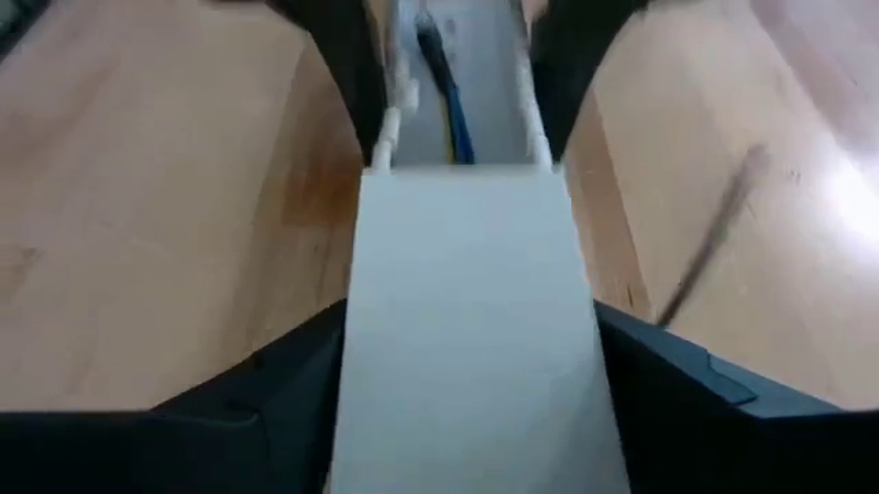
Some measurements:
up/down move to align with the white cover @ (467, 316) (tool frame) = up by 1.0 centimeters
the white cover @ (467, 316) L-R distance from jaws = left by 0.5 centimeters
